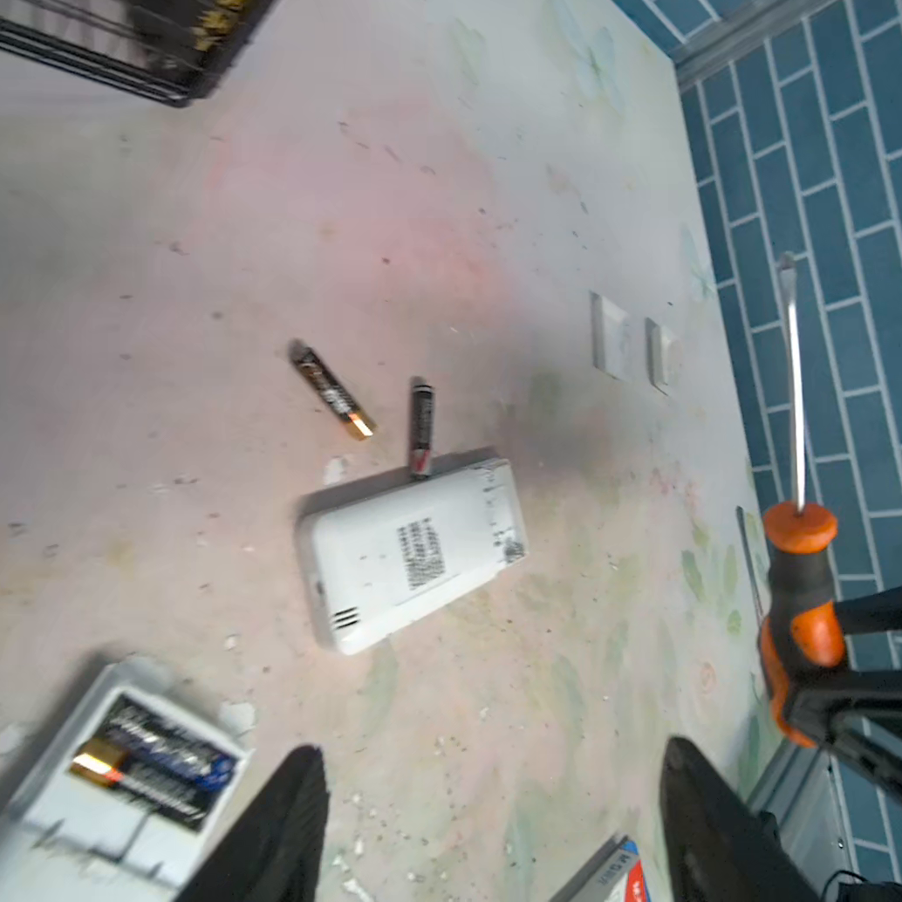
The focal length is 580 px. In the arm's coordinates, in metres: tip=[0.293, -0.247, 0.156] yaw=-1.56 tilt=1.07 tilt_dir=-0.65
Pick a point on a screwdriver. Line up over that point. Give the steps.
Screwdriver: pixel (803, 649)
Where the gripper would land: (153, 701)
Offset right in the picture ≈ 0.115 m
Offset up in the picture ≈ 0.014 m
Picture right, in the arm's axes = (cos(yaw), sin(yaw)) = (cos(-1.56), sin(-1.56)) = (0.011, -1.000)
Picture up, in the arm's axes = (-sin(yaw), cos(yaw)) = (1.000, 0.011)
Move = offset right × picture right + offset up × picture up = 0.115 × (0.011, -1.000) + 0.014 × (1.000, 0.011) = (0.015, -0.115) m
Goal = tip + move = (0.293, -0.247) + (0.015, -0.115) = (0.308, -0.362) m
Length of the move = √(0.015² + (-0.115)²) = 0.116 m
Lined up before the move (within 0.02 m)? 0.116 ≥ 0.02, so no
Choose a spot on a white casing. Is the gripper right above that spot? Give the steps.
White casing: pixel (367, 602)
Where the gripper would land: (153, 701)
Offset right in the picture ≈ 0.074 m
Offset up in the picture ≈ 0.028 m
Picture right, in the arm's axes = (cos(yaw), sin(yaw)) = (cos(-1.56), sin(-1.56)) = (0.011, -1.000)
Picture up, in the arm's axes = (-sin(yaw), cos(yaw)) = (1.000, 0.011)
Move = offset right × picture right + offset up × picture up = 0.074 × (0.011, -1.000) + 0.028 × (1.000, 0.011) = (0.029, -0.074) m
Goal = tip + move = (0.293, -0.247) + (0.029, -0.074) = (0.322, -0.321) m
Length of the move = √(0.029² + (-0.074)²) = 0.079 m
Lined up (within 0.02 m)? 0.079 ≥ 0.02, so no
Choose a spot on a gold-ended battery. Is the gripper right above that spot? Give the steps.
Gold-ended battery: pixel (304, 358)
Where the gripper would land: (153, 701)
Offset right in the picture ≈ 0.042 m
Offset up in the picture ≈ 0.120 m
Picture right, in the arm's axes = (cos(yaw), sin(yaw)) = (cos(-1.56), sin(-1.56)) = (0.011, -1.000)
Picture up, in the arm's axes = (-sin(yaw), cos(yaw)) = (1.000, 0.011)
Move = offset right × picture right + offset up × picture up = 0.042 × (0.011, -1.000) + 0.120 × (1.000, 0.011) = (0.120, -0.041) m
Goal = tip + move = (0.293, -0.247) + (0.120, -0.041) = (0.413, -0.288) m
Length of the move = √(0.120² + (-0.041)²) = 0.127 m
Lined up (within 0.02 m)? 0.127 ≥ 0.02, so no
